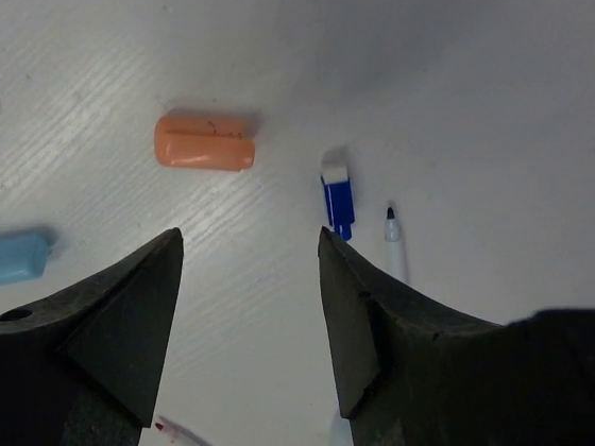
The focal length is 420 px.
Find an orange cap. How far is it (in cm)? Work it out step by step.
Location: (187, 140)
Opposite edges: (154, 138), (253, 146)
Size in the image = sqrt((253 - 154)**2 + (146 - 138)**2) = 99 px
Actual size ~ 4.5 cm
Depth = focal length * actual size / size in the image = 420 * 4.5 / 99 = 19.1 cm
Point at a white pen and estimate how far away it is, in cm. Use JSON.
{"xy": [393, 227], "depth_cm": 21.9}
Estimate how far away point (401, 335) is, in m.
0.063
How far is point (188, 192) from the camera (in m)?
0.210
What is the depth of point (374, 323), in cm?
7.6
